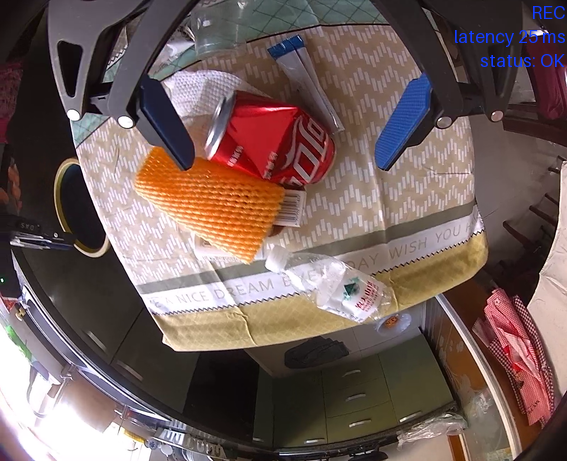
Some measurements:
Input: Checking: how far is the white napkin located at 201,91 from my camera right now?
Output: about 16.4 centimeters
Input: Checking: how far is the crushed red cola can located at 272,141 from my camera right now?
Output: about 17.2 centimeters
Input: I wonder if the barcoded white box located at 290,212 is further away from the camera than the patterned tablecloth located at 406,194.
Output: no
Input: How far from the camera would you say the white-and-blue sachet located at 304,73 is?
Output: about 17.9 centimeters
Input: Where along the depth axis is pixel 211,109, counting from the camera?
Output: about 17.1 centimeters
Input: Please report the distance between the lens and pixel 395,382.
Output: about 108.2 centimeters
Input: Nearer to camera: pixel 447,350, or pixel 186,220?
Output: pixel 186,220
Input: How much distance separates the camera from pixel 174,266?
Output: about 29.9 centimeters
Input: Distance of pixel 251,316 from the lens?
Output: about 33.1 centimeters
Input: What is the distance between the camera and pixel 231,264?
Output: about 29.4 centimeters
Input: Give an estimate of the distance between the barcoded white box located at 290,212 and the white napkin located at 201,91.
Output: about 14.7 centimeters
